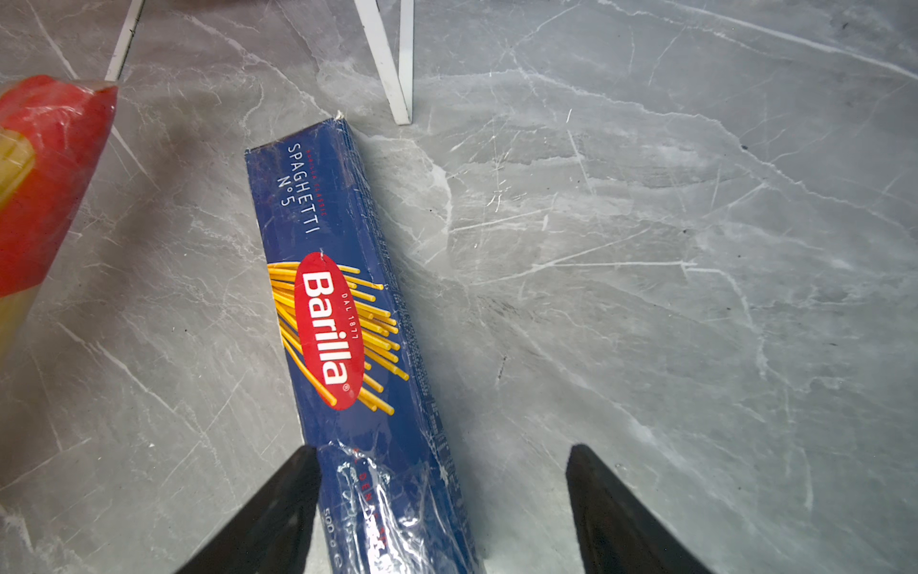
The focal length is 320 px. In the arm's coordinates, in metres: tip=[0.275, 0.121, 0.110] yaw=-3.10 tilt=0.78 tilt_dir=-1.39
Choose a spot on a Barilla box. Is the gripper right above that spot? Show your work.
Barilla box: at (343, 324)
Where the gripper would land: (467, 422)
Gap right in the image ≈ -0.062 m
Gap up in the image ≈ 0.050 m
Image right, in the arm's axes = (cos(yaw), sin(yaw)) = (cos(-3.10), sin(-3.10)) = (-0.999, -0.042)
Image up, in the arm's axes = (-sin(yaw), cos(yaw)) = (0.042, -0.999)
Move = gap right × image right + gap up × image up = -0.062 × (-0.999, -0.042) + 0.050 × (0.042, -0.999) = (0.064, -0.047) m
Target = tip + move = (0.275, 0.121) + (0.064, -0.047) = (0.339, 0.074) m
Length of the move = √(0.064² + (-0.047)²) = 0.079 m
Lined up (within 0.02 m)? 0.079 ≥ 0.02, so no
